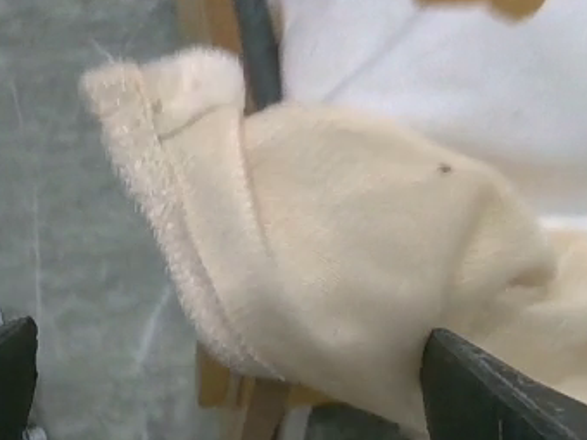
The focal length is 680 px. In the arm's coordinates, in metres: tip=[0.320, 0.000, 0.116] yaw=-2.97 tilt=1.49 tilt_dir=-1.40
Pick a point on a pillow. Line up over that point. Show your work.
Pillow: at (580, 14)
Going straight down, the gripper lands at: (228, 341)
Gap right in the picture ≈ 0.076 m
Gap up in the picture ≈ 0.064 m
Picture right, in the arm's axes = (cos(yaw), sin(yaw)) = (cos(-2.97), sin(-2.97)) = (-0.985, -0.171)
Picture up, in the arm's axes = (-sin(yaw), cos(yaw)) = (0.171, -0.985)
Move = gap right × picture right + gap up × picture up = 0.076 × (-0.985, -0.171) + 0.064 × (0.171, -0.985) = (-0.064, -0.076) m
New position = tip + move = (0.320, 0.000) + (-0.064, -0.076) = (0.256, -0.076) m
Distance to move = √((-0.064)² + (-0.076)²) = 0.099 m
Lined up before moving (within 0.02 m)? 0.099 ≥ 0.02, so no
